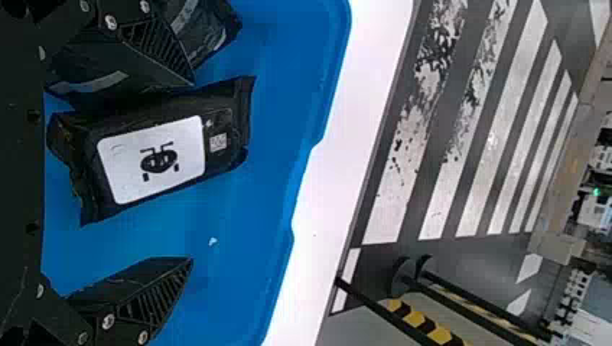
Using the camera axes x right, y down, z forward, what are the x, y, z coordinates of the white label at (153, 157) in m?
-0.103, -0.009, 0.210
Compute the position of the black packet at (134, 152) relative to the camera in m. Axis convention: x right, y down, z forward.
-0.110, -0.013, 0.199
